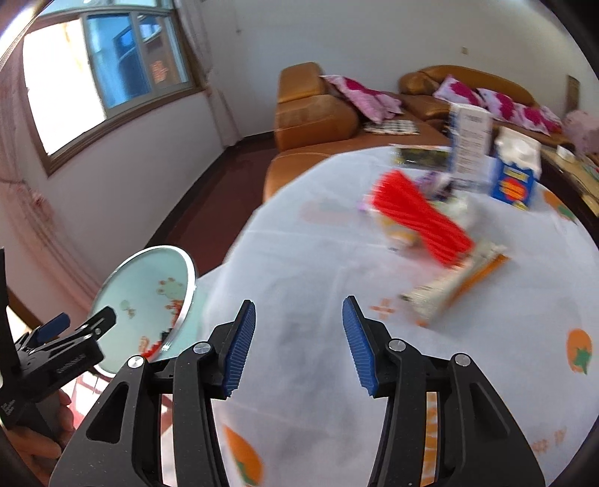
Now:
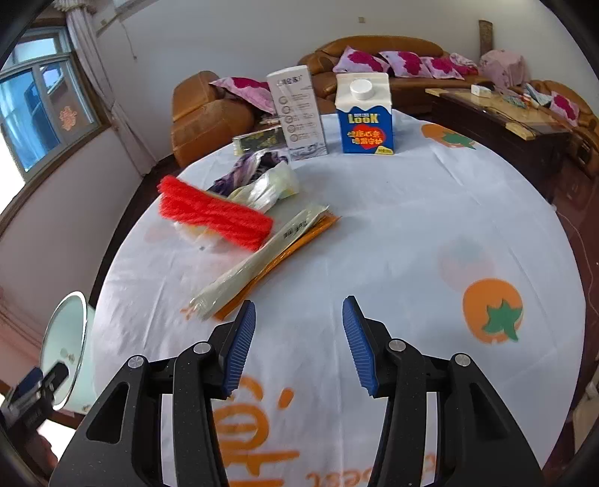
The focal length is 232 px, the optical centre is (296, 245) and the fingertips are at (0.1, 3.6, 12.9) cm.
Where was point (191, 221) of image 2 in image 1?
[406, 221]
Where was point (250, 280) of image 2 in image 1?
[456, 294]
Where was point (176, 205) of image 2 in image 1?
[398, 201]
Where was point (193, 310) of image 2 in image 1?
[390, 310]
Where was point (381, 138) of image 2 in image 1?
[522, 195]
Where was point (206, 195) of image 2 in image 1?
[425, 203]
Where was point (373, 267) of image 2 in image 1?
[528, 304]
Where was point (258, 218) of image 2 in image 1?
[465, 240]
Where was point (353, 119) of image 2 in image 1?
[507, 171]
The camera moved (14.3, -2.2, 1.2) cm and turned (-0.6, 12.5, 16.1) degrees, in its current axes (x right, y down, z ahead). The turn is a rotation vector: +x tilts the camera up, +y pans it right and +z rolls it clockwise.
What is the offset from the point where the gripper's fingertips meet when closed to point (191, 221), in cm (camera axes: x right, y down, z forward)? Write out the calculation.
In image 1: (406, 221)
Lens distortion: too large to triangulate
Depth ≈ 19.7 cm
Right of the camera ≈ -9.7 cm
Down from the camera ≈ -2.3 cm
From the fingertips = (right, down, depth) − fingertips = (-9.7, -2.3, 19.7) − (0.1, 3.6, 12.9) = (-9.8, -5.9, 6.8) cm
Is that point where the fingertips would close? no
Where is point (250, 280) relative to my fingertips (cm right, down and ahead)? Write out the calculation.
In image 1: (456, 294)
Lens distortion: too large to triangulate
Depth ≈ 18.2 cm
Right of the camera = (x − centre x) × depth ÷ focal length = (250 − 296) × 18.2 ÷ 232 = -3.6 cm
Down from the camera = (y − centre y) × depth ÷ focal length = (280 − 245) × 18.2 ÷ 232 = 2.7 cm
From the fingertips = (right, down, depth) − fingertips = (-3.6, 2.7, 18.2) − (0.1, 3.6, 12.9) = (-3.7, -0.9, 5.3) cm
Is that point where the fingertips would close? no
